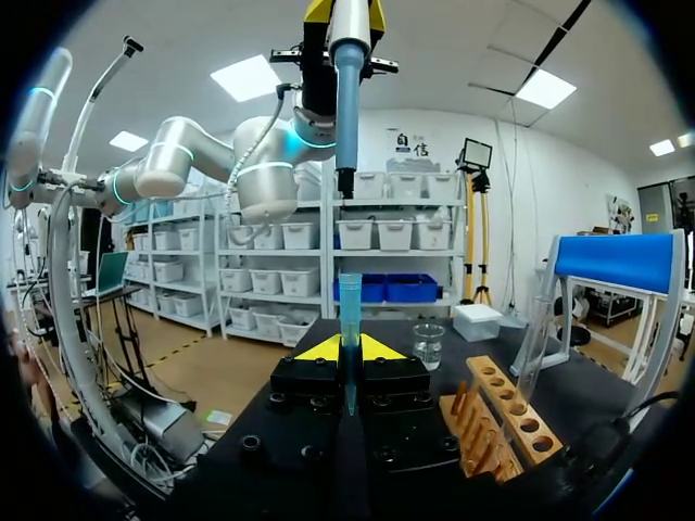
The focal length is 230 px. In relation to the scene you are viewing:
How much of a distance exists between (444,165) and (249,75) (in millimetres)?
2249

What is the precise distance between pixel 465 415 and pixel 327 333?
1.529 feet

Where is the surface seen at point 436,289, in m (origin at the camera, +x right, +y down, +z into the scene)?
(0.674, 0.285, 1.744)

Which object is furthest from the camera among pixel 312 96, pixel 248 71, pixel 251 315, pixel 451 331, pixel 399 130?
pixel 399 130

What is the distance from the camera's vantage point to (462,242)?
2117 mm

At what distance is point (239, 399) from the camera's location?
1.15 metres

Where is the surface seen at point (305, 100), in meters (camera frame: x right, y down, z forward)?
(-0.059, -0.196, 0.241)

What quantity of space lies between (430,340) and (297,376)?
35.3cm

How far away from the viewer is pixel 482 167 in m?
1.57

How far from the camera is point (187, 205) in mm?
2101

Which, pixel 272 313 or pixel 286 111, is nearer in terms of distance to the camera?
pixel 272 313

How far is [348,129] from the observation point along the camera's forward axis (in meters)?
0.10

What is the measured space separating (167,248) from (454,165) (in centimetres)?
358.0

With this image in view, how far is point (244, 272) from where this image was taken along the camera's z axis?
2079 millimetres

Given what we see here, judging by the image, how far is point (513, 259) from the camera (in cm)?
214.5

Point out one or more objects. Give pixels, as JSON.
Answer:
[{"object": "small glass beaker", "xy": [429, 345]}, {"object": "blue pipette stand", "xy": [616, 264]}, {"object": "rack", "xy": [500, 417]}]

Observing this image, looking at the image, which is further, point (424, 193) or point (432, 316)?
point (432, 316)

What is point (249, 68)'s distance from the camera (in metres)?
1.42
